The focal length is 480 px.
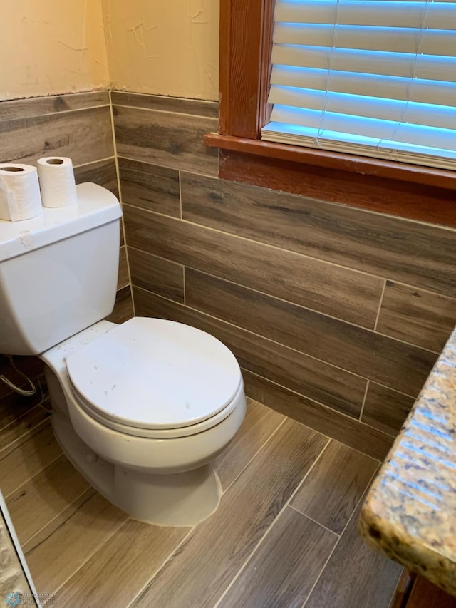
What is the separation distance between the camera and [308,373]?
5.01ft

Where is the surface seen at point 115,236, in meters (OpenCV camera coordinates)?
(-0.33, -0.19, 1.39)

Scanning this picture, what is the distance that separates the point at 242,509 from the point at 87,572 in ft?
1.43

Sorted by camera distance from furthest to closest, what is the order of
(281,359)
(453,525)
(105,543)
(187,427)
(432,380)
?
(281,359)
(105,543)
(187,427)
(432,380)
(453,525)

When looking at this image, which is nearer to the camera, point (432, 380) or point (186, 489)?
point (432, 380)

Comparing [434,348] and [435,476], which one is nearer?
[435,476]

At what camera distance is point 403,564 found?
452 mm

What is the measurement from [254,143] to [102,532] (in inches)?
44.5

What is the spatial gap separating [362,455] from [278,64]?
3.84ft

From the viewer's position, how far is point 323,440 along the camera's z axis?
5.21 feet

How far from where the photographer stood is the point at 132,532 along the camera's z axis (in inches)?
51.7

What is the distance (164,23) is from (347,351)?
3.50 ft

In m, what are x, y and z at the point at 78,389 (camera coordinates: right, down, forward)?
(-0.36, 0.21, 1.16)

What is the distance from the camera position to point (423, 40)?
100cm

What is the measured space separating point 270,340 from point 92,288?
58 cm

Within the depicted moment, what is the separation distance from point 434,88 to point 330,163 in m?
0.27

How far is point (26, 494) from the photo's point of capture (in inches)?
55.2

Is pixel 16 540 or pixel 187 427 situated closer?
pixel 16 540

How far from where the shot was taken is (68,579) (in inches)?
47.1

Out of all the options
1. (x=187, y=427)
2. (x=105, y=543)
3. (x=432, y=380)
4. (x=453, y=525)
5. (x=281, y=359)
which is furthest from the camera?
(x=281, y=359)

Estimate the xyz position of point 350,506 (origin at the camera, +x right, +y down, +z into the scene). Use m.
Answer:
(0.35, 0.58, 1.38)

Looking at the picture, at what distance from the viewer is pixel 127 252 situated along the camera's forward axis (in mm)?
1812

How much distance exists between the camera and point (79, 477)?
4.79 ft
